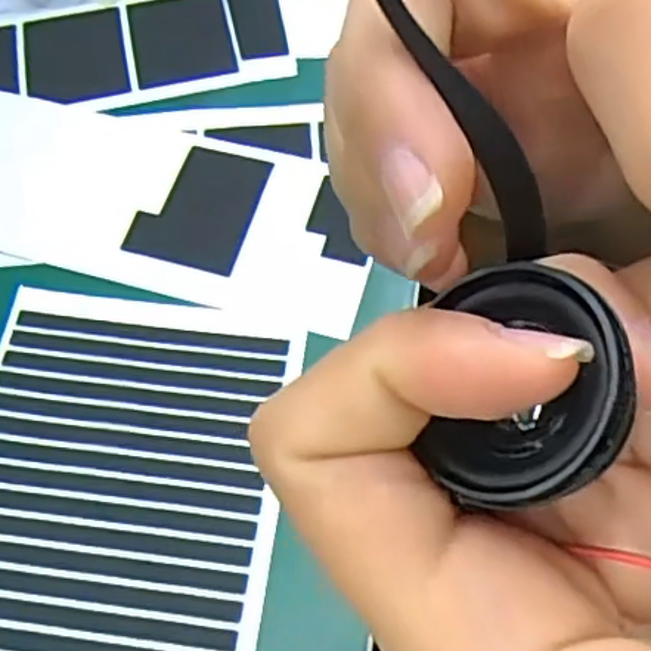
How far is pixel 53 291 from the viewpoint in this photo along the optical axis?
1.135ft

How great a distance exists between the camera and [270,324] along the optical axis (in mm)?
337

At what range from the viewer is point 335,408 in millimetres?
103

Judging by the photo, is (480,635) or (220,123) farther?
(220,123)

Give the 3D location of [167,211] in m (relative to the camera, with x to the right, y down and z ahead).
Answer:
(-0.069, -0.050, 0.363)

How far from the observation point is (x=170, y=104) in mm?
394

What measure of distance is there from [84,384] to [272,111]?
0.506 feet

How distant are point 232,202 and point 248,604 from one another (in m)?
0.167

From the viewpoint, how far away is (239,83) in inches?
15.86

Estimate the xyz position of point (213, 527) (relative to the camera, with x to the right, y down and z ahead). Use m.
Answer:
(-0.039, 0.070, 0.301)

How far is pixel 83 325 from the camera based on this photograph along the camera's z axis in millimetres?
340

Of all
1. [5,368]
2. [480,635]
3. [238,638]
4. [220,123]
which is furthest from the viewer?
[220,123]

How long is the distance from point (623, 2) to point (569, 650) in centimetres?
7.8

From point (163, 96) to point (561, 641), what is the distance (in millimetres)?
348

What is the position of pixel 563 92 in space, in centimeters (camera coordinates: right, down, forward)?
(4.0, -3.9, 13.8)

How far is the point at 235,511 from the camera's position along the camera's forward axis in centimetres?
30.4

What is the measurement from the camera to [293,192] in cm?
36.2

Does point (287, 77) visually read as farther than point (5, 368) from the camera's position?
Yes

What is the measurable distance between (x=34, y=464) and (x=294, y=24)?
0.346m

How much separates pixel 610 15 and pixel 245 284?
253 millimetres

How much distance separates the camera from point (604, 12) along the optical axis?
0.104 meters

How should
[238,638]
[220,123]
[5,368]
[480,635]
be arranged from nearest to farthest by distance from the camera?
[480,635]
[238,638]
[5,368]
[220,123]
